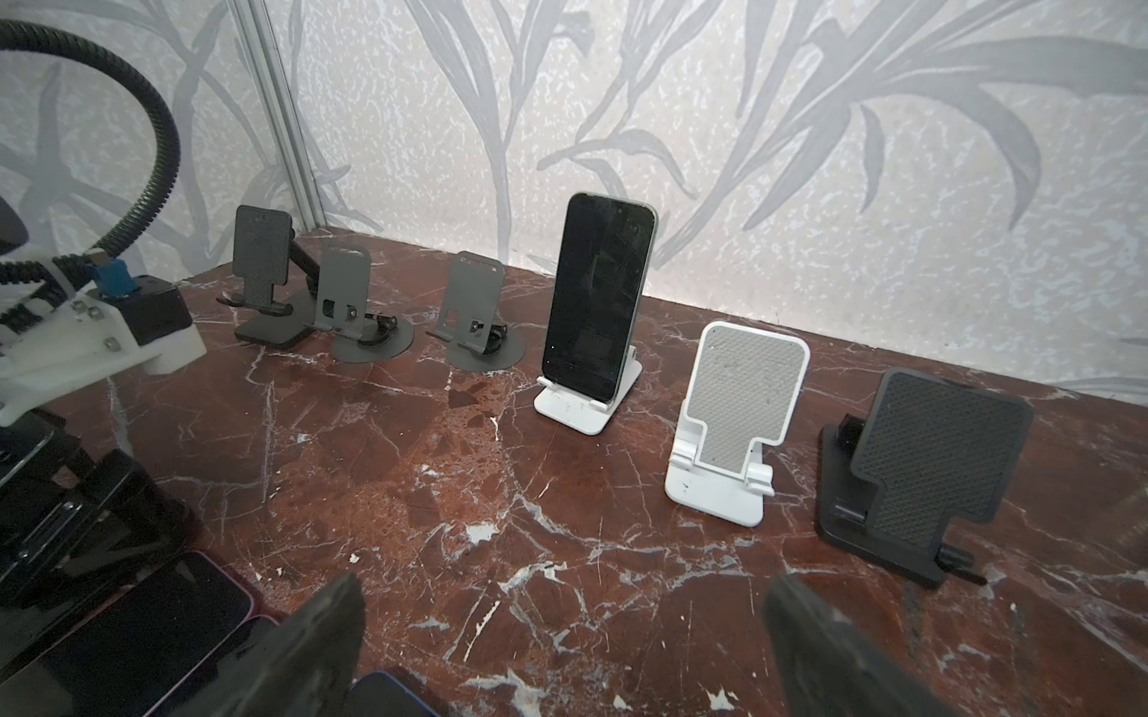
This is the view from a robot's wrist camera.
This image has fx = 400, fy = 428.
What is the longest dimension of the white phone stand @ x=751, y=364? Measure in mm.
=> 122
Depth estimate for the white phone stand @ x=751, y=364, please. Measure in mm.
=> 266
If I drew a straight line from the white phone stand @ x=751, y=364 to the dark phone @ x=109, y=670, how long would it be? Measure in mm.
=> 384
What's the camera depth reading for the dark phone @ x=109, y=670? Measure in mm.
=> 201
